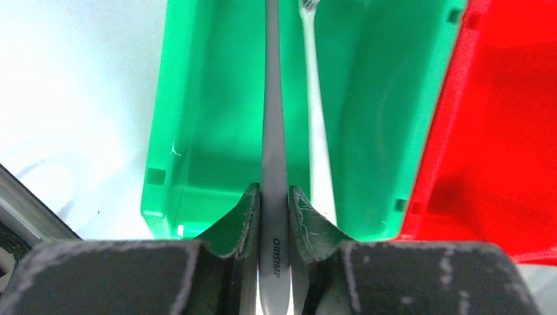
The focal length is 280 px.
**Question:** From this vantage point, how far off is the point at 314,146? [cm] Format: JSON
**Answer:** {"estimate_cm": 17}

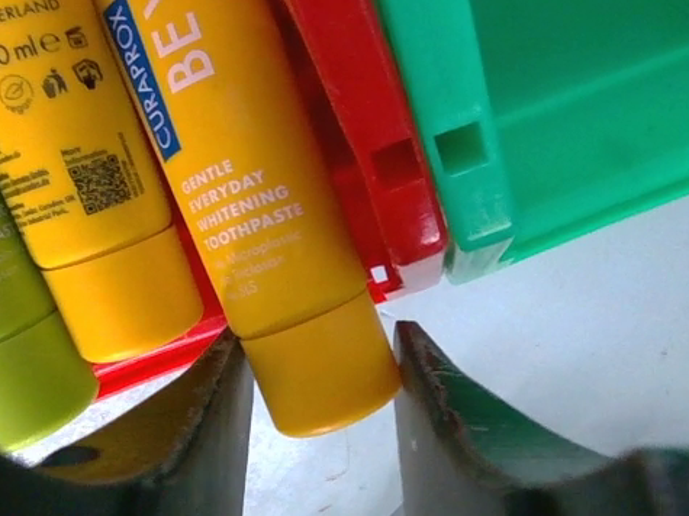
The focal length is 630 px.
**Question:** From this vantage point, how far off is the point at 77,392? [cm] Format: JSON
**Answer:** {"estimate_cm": 13}

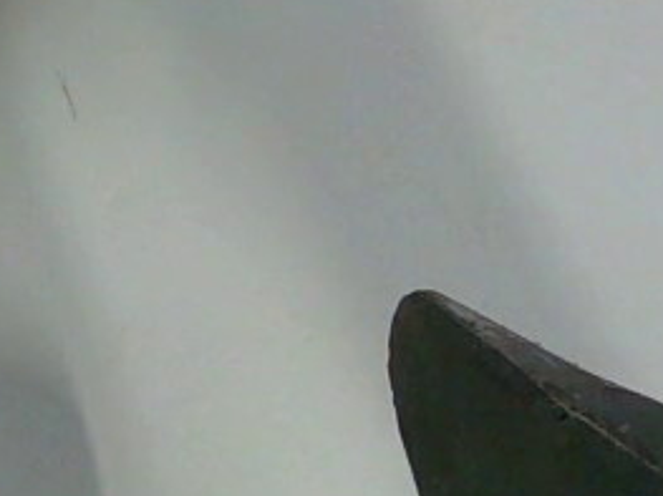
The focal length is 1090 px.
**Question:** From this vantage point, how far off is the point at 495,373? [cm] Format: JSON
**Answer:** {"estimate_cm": 12}

